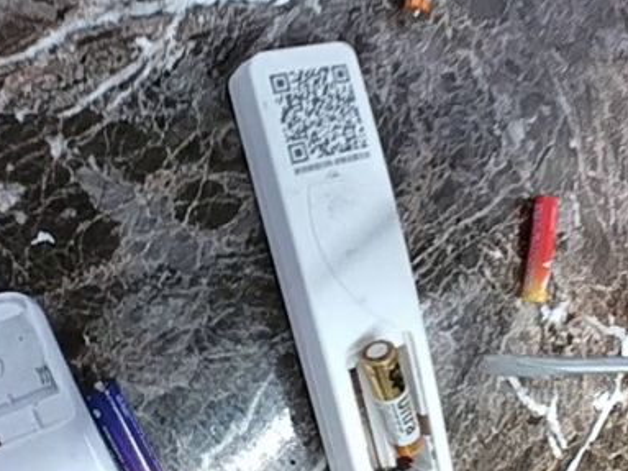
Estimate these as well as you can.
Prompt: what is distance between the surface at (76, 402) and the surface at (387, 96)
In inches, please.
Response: about 5.5in

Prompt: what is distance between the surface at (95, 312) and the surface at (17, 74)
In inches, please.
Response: about 2.7in

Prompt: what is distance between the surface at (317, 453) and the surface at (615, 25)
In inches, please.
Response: about 10.3in

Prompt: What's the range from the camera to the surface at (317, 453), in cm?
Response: about 17.5cm

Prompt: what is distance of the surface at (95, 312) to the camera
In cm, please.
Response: about 14.5cm

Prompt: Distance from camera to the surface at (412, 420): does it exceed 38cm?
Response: no

